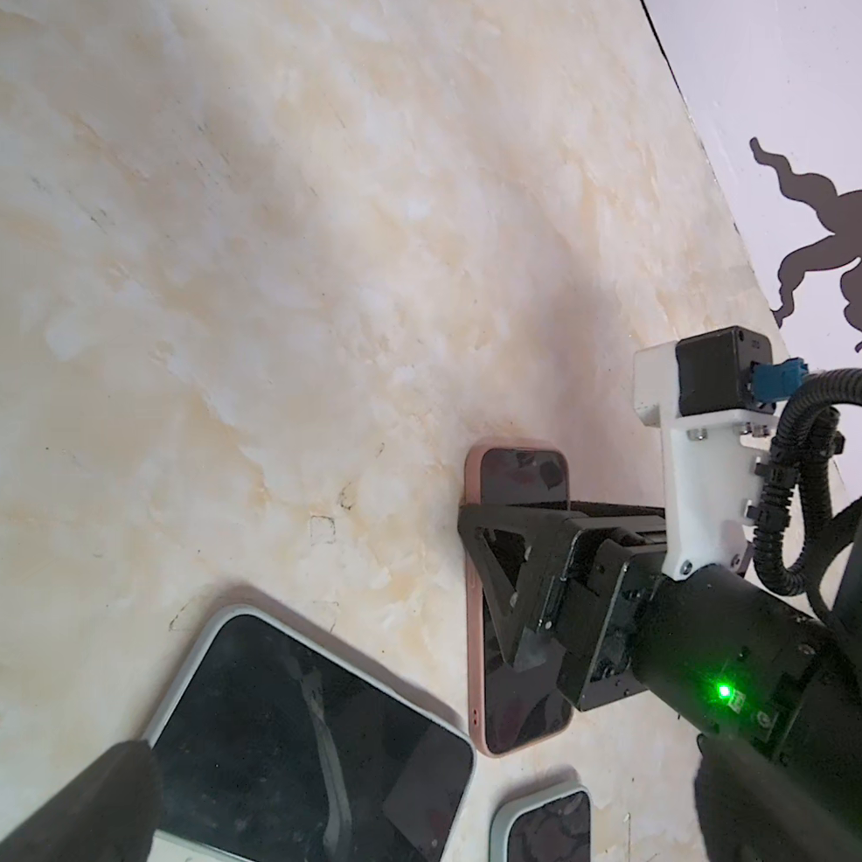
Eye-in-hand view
the pink-cased phone located at (521, 697) side relative to gripper (left/right)	right
jaw tips to the pink-cased phone located at (521, 697) forward along the approach axis	16.1 cm
